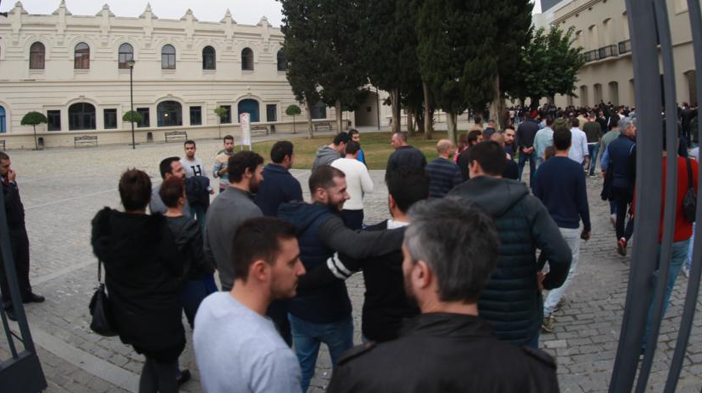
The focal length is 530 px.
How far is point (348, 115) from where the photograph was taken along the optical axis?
5657 centimetres

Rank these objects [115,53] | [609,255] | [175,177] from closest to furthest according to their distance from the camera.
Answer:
[175,177] < [609,255] < [115,53]

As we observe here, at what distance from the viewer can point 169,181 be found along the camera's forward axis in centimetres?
427

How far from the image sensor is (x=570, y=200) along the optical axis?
18.4 feet

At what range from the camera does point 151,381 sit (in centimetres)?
380

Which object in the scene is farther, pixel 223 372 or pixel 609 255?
pixel 609 255

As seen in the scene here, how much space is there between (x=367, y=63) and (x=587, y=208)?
90.9 feet

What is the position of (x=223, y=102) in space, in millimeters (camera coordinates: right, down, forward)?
(-11351, -8422, 47045)

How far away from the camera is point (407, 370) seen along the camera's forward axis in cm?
151

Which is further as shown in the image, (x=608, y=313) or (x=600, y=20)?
(x=600, y=20)

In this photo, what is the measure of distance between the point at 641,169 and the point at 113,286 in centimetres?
326

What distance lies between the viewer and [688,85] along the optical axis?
85.9ft

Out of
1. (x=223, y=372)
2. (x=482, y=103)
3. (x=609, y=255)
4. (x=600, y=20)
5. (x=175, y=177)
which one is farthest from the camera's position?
(x=600, y=20)

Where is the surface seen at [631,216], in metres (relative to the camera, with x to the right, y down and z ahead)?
(3.81, 0.27, 7.18)

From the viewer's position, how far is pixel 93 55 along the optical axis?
4345 centimetres

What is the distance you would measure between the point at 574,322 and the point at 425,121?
28.6m

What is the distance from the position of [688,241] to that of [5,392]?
5973 millimetres

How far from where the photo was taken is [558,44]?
26.7 meters

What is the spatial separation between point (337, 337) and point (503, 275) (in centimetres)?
117

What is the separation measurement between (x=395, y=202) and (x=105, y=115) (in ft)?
152

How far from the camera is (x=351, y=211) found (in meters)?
6.34

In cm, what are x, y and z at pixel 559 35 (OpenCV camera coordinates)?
(1097, -845, 2728)

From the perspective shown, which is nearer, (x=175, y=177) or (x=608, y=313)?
(x=175, y=177)
